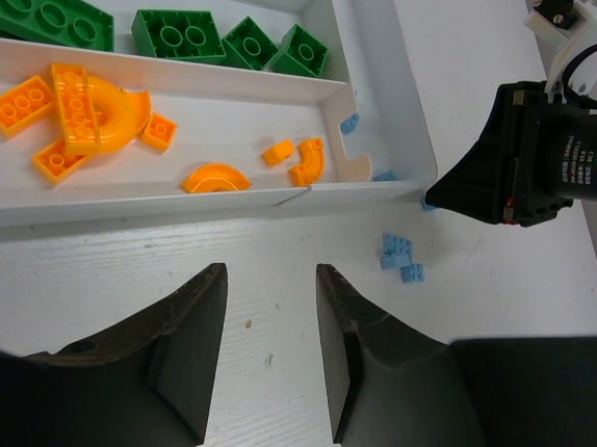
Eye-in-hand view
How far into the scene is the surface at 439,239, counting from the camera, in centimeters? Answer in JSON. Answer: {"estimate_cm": 38.4}
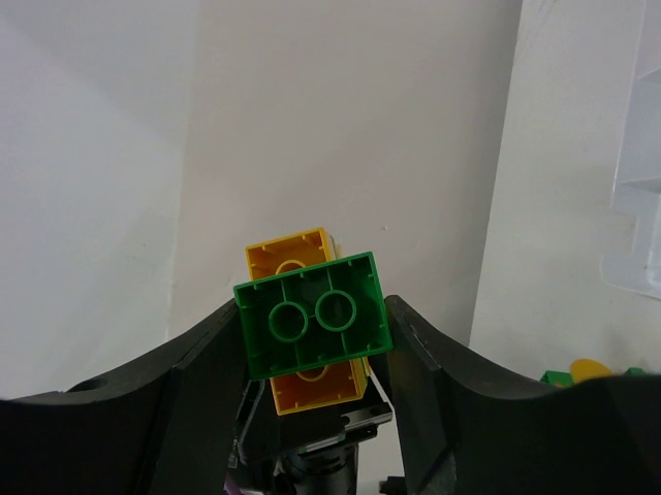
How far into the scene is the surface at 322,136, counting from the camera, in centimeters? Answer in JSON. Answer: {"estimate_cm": 72.8}
